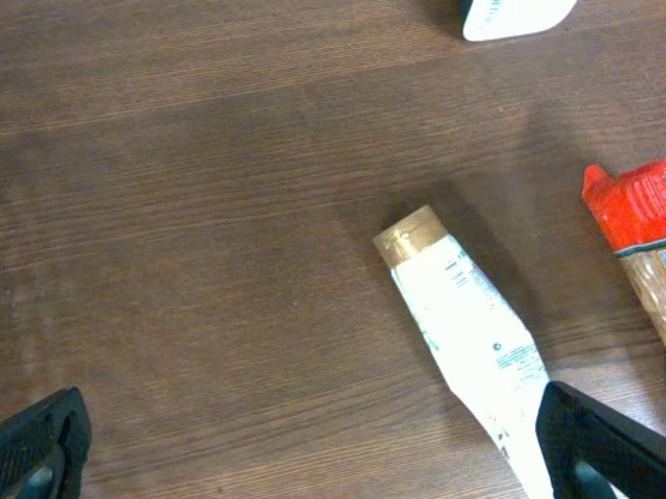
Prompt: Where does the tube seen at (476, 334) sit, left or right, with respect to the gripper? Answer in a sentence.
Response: With the gripper as reference, the tube seen at (476, 334) sits to the right.

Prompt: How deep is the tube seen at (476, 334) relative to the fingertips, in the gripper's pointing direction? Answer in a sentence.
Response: The approach depth from the fingertips to the tube seen at (476, 334) is about 0.179 meters.

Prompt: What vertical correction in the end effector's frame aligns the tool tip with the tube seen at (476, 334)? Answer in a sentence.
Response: In the tool frame, the vertical correction needed to align with the tube seen at (476, 334) is 0.114 meters down.

